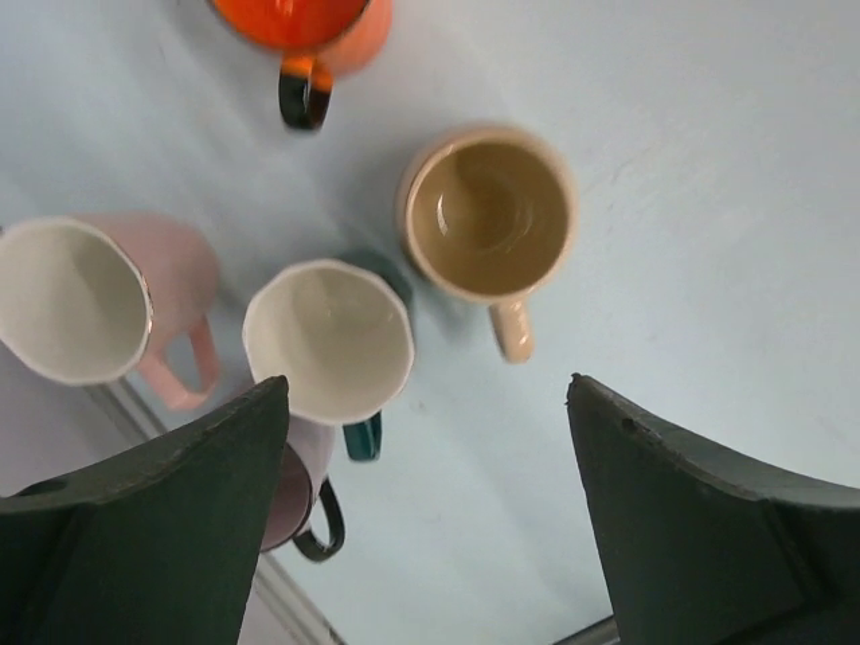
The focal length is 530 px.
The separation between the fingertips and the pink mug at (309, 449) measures 189 millimeters.
